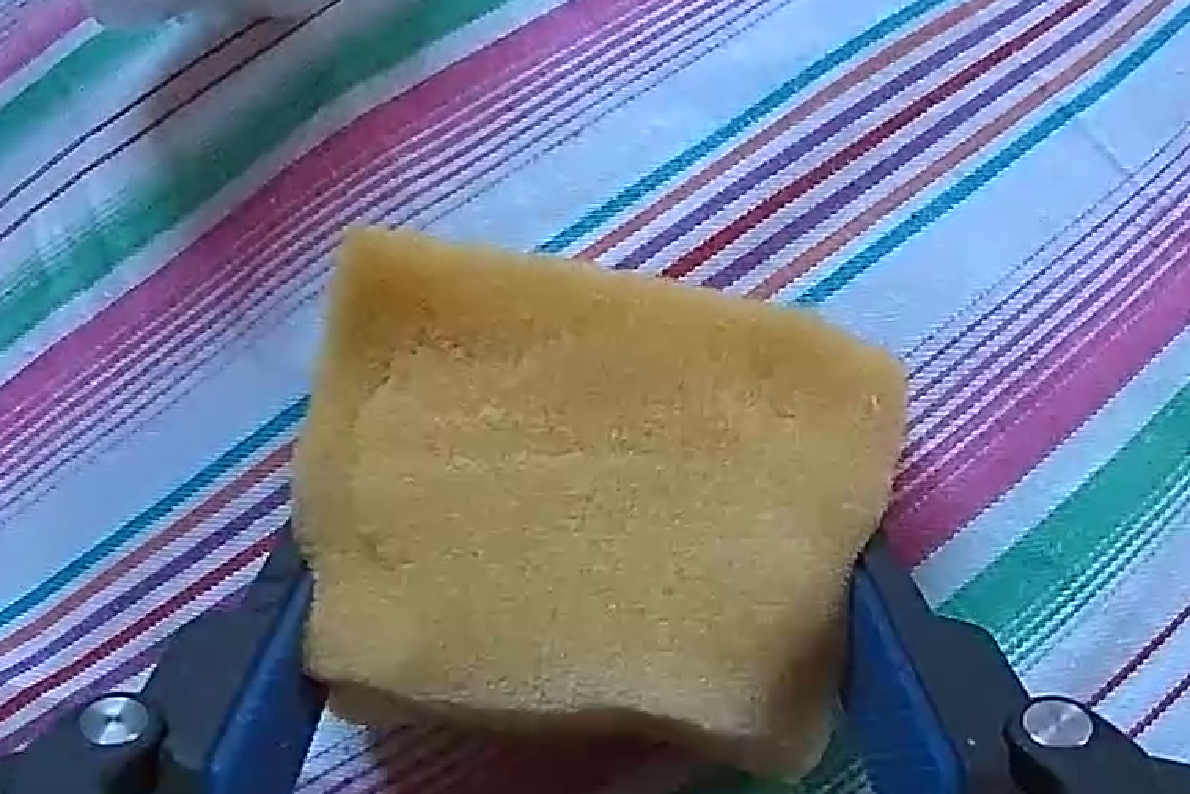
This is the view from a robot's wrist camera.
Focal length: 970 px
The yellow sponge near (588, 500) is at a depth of 103 mm.
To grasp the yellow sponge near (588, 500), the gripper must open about 66 mm.
